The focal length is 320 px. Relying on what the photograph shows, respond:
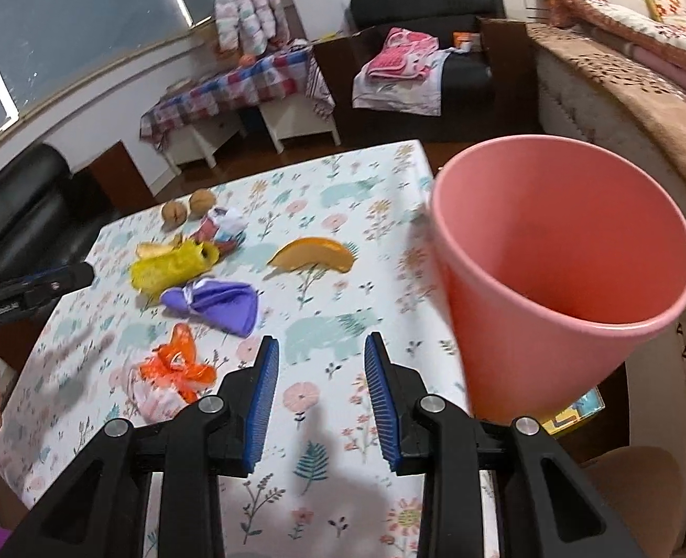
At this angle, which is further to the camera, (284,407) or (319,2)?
(319,2)

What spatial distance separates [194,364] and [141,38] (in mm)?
2428

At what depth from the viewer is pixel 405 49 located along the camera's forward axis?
1.087 m

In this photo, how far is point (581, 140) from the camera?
25.39 inches

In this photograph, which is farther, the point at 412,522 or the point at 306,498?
the point at 306,498

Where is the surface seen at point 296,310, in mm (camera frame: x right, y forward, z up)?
(-34, 238, -24)

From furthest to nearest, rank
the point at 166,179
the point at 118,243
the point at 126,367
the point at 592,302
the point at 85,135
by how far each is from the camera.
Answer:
the point at 166,179
the point at 85,135
the point at 118,243
the point at 592,302
the point at 126,367

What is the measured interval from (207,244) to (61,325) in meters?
0.281

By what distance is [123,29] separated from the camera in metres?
1.262

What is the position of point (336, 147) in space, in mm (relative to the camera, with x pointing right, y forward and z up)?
(-28, 1531, 657)

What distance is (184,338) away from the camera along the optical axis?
8.25 inches

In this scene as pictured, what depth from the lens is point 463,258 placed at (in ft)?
0.572

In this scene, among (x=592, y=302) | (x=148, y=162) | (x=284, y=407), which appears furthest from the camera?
(x=148, y=162)

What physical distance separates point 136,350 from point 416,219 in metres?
0.275

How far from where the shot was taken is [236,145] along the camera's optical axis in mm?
2006

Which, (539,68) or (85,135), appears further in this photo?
(85,135)

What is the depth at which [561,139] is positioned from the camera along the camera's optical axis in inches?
9.35

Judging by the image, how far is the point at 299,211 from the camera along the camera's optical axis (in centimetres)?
32.6

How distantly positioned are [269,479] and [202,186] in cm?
187.2

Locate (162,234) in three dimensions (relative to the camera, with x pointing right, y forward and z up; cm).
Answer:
(-24.1, 38.2, 5.8)

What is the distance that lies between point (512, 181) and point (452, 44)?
1405 millimetres

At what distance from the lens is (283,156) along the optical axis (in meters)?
1.655

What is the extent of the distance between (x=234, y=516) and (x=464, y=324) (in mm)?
188
